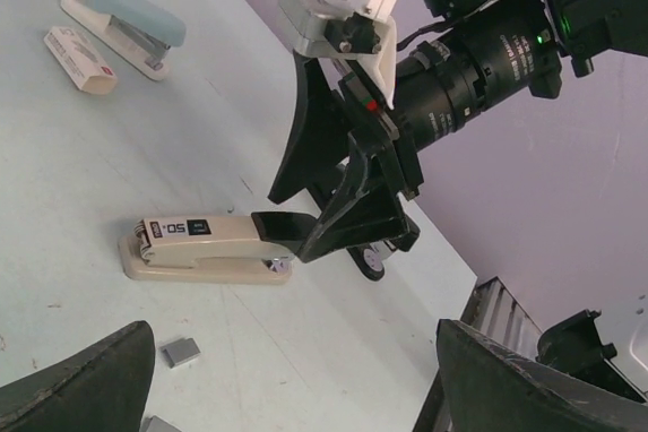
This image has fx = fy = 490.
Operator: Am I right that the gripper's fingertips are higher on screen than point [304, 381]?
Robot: yes
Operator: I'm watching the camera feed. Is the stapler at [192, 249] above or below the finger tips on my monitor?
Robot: above
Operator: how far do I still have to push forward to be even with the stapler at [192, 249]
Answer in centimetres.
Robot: 13.9
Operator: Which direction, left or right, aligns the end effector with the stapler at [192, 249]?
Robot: left
